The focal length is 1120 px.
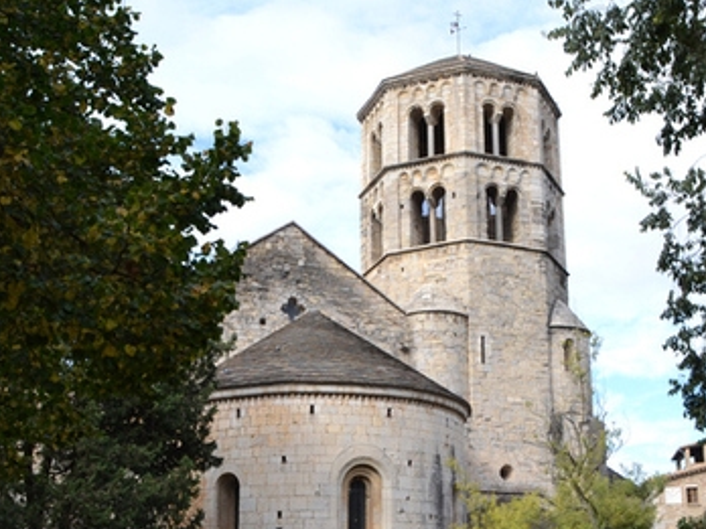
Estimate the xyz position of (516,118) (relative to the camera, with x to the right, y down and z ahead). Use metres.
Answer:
(5.26, -4.70, 36.08)

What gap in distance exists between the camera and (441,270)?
1331 inches

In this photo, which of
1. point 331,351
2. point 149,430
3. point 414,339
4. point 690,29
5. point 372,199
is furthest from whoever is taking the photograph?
point 372,199

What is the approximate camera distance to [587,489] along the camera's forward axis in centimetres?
2636

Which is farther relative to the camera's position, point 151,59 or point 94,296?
point 151,59

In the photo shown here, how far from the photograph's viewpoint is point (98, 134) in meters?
10.2

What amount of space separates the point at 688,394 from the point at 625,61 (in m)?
3.90

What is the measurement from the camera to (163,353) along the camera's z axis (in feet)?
30.7

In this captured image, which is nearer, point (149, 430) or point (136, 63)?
point (136, 63)

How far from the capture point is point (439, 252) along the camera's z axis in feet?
112

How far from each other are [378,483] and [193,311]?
49.8 ft

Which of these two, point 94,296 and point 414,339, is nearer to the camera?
point 94,296

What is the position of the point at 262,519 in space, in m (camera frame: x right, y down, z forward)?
(-1.88, 5.34, 23.36)

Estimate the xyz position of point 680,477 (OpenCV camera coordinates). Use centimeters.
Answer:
(1404, 913, 4696)

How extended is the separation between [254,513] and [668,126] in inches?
555

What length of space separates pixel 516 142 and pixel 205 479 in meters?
16.8

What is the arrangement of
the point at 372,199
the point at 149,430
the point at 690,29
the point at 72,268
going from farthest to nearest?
the point at 372,199 → the point at 149,430 → the point at 690,29 → the point at 72,268

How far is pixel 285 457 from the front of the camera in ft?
77.3

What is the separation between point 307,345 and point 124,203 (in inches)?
626

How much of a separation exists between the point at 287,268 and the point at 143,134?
19527 mm

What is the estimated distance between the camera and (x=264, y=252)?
99.3 ft

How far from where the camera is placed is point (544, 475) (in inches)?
1242

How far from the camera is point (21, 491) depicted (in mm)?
19667
